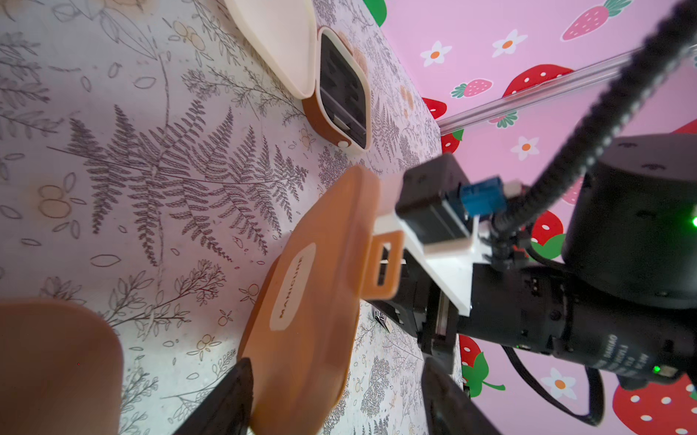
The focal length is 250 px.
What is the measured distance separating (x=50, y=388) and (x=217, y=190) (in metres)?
0.105

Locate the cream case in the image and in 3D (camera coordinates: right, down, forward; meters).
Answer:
[340,91], at (-0.009, -0.127, 0.273)

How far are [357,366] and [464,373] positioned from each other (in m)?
0.579

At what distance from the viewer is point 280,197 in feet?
0.642

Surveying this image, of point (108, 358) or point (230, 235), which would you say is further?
point (230, 235)

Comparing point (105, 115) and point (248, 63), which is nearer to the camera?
point (105, 115)

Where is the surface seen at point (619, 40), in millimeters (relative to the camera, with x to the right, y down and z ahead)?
(572, -352, 559)

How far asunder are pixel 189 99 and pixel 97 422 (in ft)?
0.492

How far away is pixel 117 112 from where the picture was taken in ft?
0.391

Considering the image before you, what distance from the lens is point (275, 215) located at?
189 mm

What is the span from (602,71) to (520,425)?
2.657ft

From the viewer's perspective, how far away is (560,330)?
147 millimetres

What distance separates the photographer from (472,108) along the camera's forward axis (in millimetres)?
726

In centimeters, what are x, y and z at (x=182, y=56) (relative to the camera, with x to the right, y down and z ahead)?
(-10.0, -9.0, 14.9)

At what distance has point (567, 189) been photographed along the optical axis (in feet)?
0.237

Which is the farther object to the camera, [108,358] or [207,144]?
[207,144]

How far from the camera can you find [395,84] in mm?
464

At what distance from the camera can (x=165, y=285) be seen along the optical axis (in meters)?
0.124
